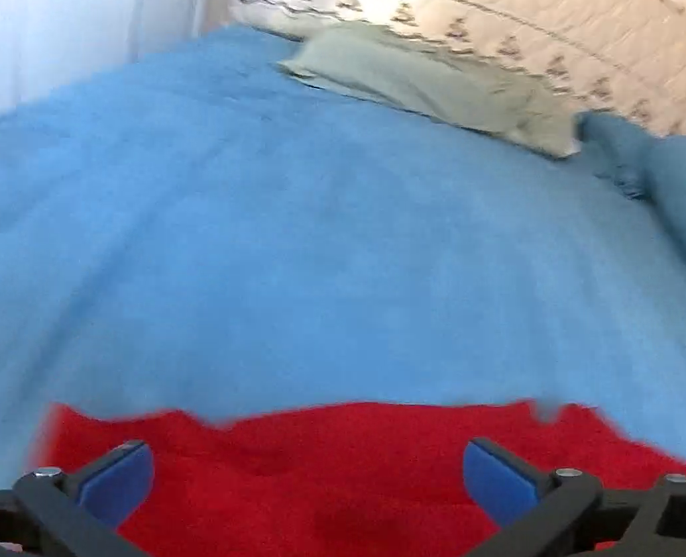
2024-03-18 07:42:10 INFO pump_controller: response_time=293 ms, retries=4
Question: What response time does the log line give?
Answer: The log line gives a response time of 293 ms.

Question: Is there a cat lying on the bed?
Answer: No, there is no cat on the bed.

Question: Which has the larger depth value, the point at <643, 259> or the quilted cream headboard cover at <513, 6>?
Answer: the quilted cream headboard cover at <513, 6>

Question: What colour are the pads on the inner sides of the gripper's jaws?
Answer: The pads are blue.

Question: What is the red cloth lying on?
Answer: the blue sheet

